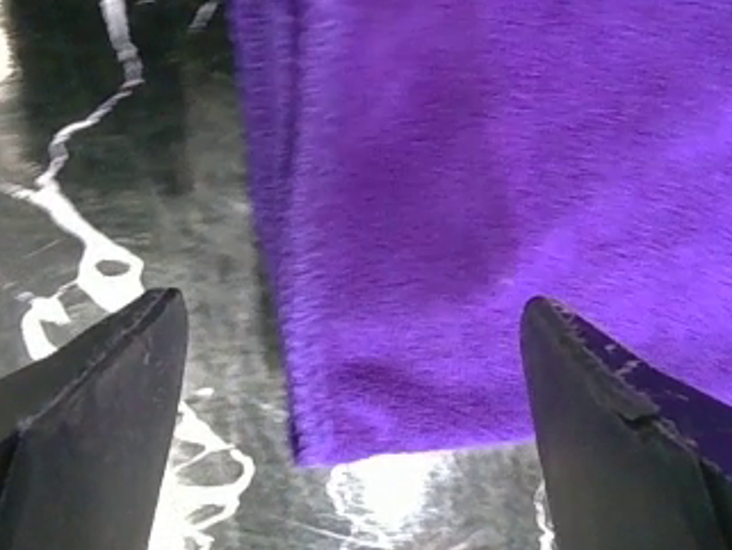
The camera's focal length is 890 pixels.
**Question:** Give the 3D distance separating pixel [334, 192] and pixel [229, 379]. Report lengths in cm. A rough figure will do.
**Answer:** The distance is about 6 centimetres.

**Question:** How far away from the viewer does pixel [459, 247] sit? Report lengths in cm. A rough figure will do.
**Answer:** Roughly 16 centimetres from the viewpoint.

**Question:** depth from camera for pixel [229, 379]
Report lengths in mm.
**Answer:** Maybe 188 millimetres.

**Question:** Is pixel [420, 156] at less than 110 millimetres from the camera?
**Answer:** no

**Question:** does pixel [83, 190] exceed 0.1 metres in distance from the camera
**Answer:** yes

